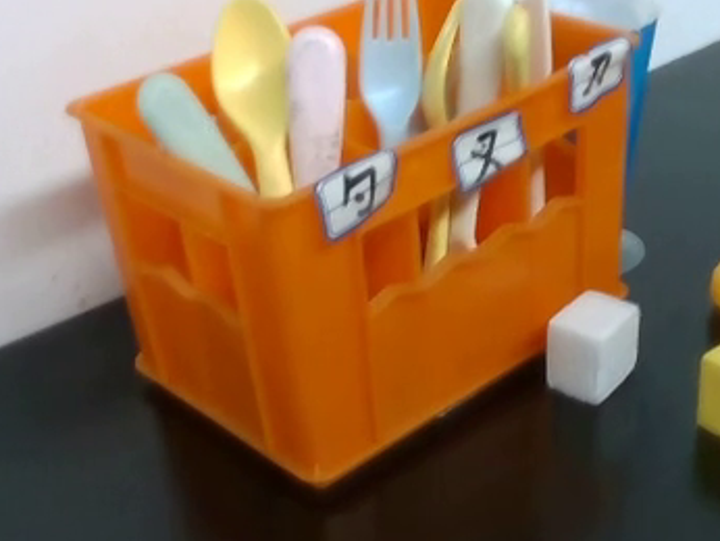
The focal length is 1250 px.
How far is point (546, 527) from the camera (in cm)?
48.6
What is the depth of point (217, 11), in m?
0.628
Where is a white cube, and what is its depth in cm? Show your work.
Location: (592, 333)
Edges: (589, 402), (595, 292)
Apparent span = sqrt((595 - 589)^2 + (402 - 292)^2) = 110 px
Physical span ≈ 5.0 cm
Distance from the camera = focal length * physical span / apparent span = 1250 * 5.0 / 110 = 56.8 cm
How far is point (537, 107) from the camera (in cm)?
50.0
